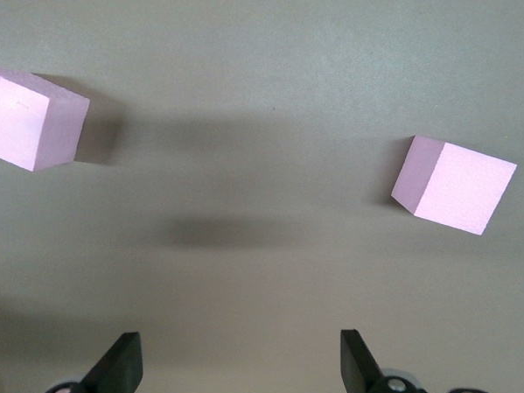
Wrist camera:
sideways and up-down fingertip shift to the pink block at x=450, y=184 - right: 15.2 cm, up: 6.9 cm
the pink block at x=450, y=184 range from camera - 25.4 cm
